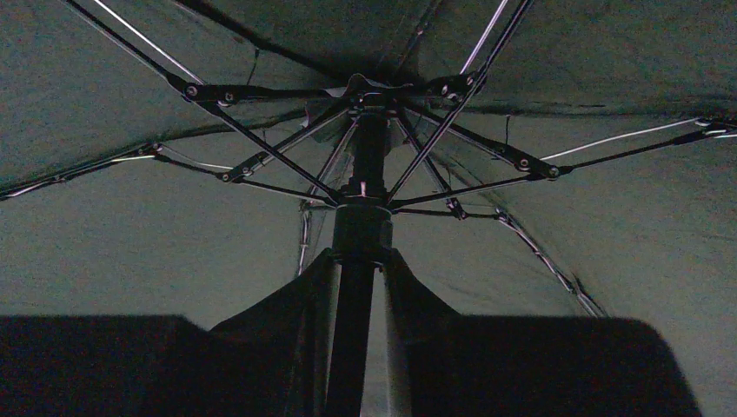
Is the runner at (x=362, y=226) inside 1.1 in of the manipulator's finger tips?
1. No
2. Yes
2
